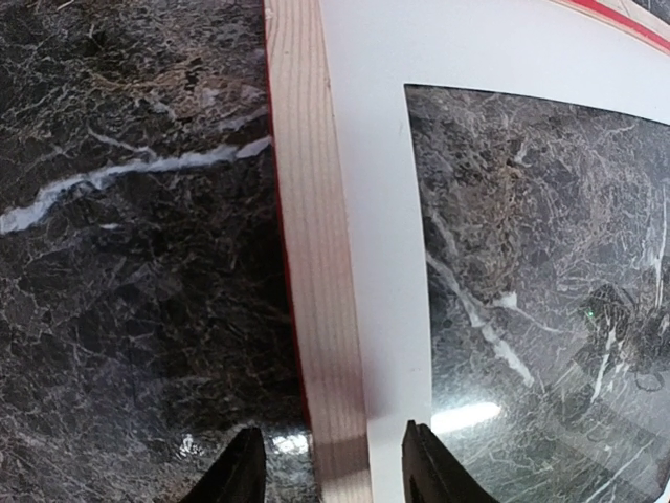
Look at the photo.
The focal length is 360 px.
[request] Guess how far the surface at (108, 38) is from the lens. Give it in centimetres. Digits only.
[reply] 8.9
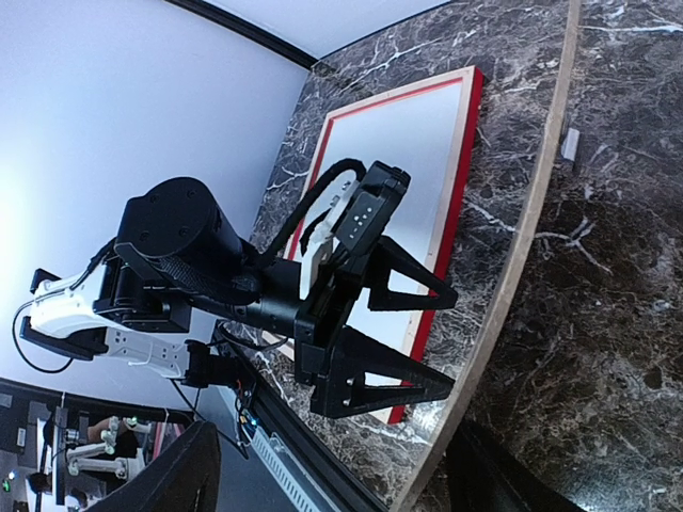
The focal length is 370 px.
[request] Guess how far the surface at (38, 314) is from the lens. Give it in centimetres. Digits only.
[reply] 32.5
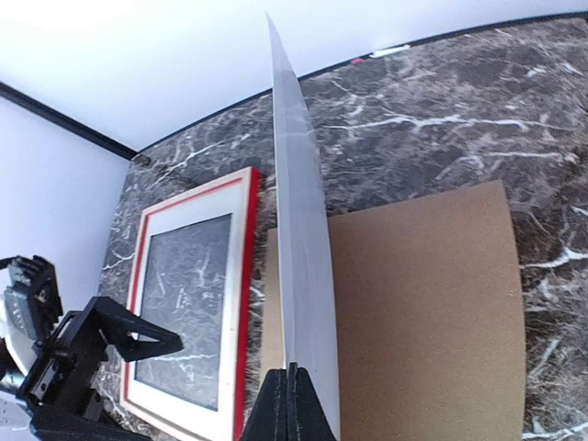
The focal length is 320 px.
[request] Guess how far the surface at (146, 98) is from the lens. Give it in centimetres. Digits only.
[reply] 65.0
